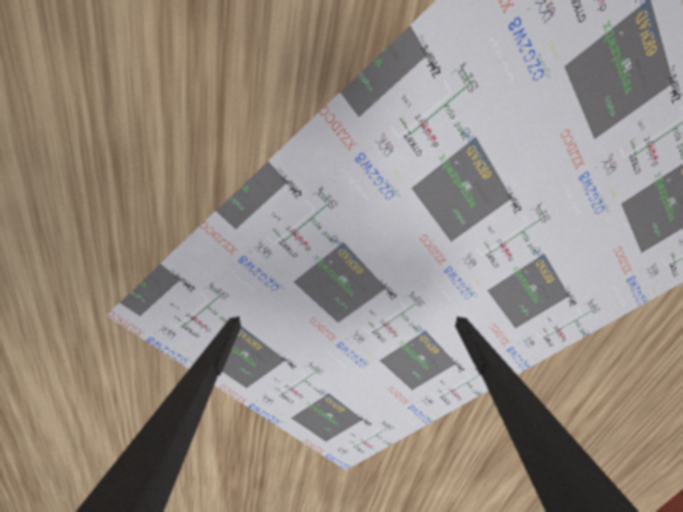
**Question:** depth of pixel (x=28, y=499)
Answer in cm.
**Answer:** 24.1 cm

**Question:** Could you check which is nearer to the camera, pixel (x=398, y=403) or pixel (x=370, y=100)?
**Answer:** Pixel (x=370, y=100)

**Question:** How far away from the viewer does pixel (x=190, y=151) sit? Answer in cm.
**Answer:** 13.6 cm

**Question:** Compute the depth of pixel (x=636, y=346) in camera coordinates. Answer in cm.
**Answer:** 20.6 cm

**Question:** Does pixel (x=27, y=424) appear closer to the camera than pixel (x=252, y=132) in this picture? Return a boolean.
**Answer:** False

